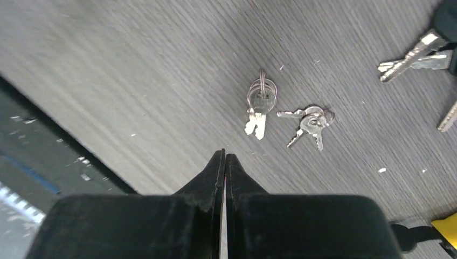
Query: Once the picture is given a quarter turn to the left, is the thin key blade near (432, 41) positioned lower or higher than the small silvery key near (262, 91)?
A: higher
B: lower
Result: A: higher
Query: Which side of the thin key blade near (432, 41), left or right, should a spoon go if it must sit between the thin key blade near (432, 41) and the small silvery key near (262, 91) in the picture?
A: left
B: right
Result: A: left
